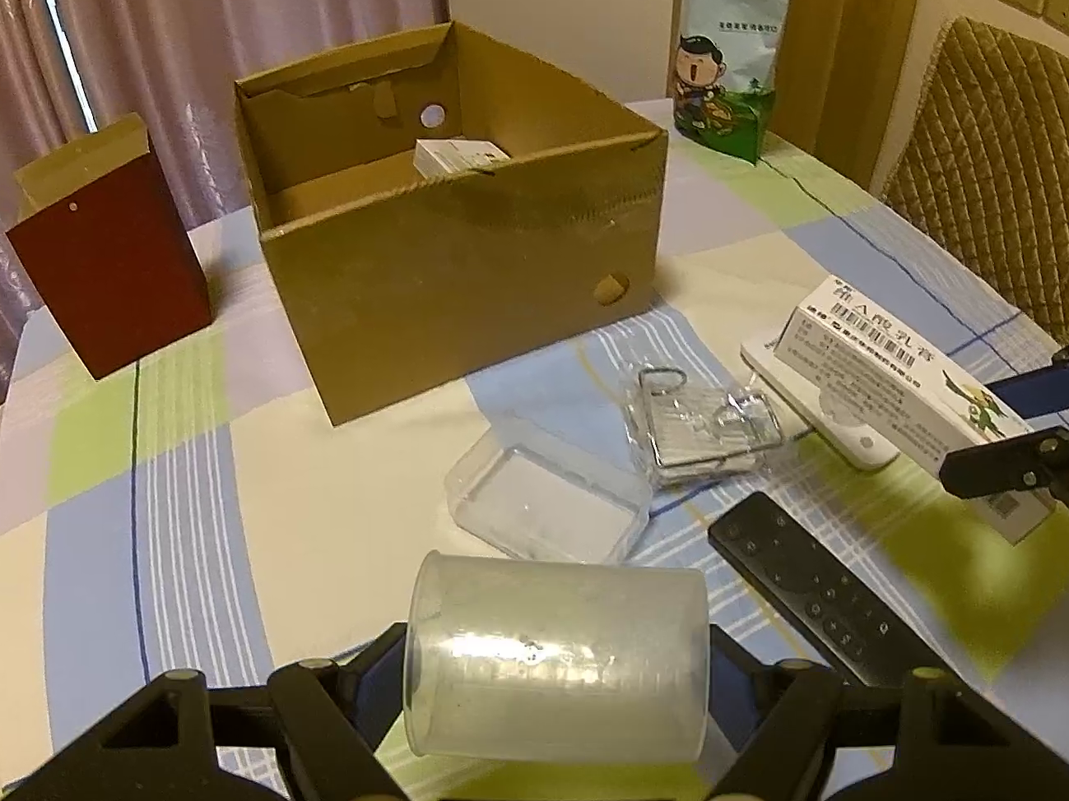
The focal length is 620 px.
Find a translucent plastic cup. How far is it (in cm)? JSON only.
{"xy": [560, 661], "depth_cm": 13.1}
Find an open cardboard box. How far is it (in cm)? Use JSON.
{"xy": [456, 289], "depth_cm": 29.5}
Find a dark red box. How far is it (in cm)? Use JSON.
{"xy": [110, 265], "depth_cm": 29.9}
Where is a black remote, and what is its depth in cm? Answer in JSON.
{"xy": [810, 594], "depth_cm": 25.2}
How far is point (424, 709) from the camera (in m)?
0.13
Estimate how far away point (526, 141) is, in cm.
42.3
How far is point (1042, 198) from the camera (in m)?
0.58
